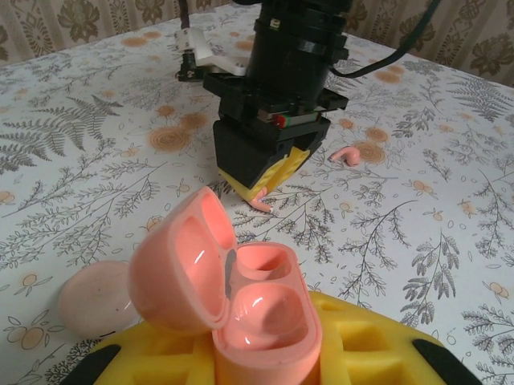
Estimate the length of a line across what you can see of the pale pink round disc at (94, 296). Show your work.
Actual span ≈ 4.6 cm
Endpoints: (89, 265), (102, 335)
Span in the image = sqrt((102 - 89)^2 + (335 - 265)^2) = 71 px
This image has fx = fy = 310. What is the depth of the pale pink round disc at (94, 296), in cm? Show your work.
Distance from the camera = focal length * actual span / span in the image = 310 * 4.6 / 71 = 20.1 cm
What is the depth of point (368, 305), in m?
0.225
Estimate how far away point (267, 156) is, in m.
0.217
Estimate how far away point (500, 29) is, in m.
0.534
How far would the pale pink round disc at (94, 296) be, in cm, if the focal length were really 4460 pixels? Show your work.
Distance from the camera = focal length * actual span / span in the image = 4460 * 4.6 / 71 = 289.0 cm
